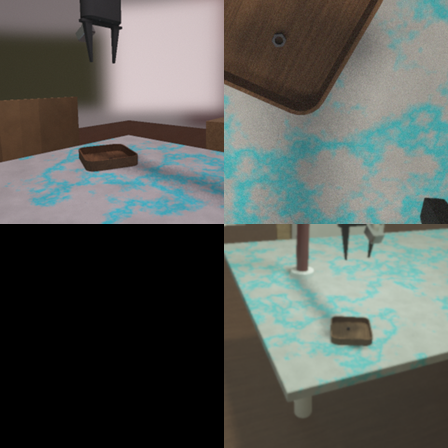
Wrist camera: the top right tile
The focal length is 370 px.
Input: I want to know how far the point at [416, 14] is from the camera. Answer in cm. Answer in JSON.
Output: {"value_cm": 28.9}
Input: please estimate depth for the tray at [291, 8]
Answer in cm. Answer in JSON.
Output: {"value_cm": 27.1}
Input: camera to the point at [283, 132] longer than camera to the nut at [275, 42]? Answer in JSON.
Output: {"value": true}
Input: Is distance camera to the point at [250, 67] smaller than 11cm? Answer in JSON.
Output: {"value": false}
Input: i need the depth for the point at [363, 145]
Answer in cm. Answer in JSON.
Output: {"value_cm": 33.5}
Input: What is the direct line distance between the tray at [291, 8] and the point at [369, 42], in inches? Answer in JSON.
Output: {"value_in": 2.6}
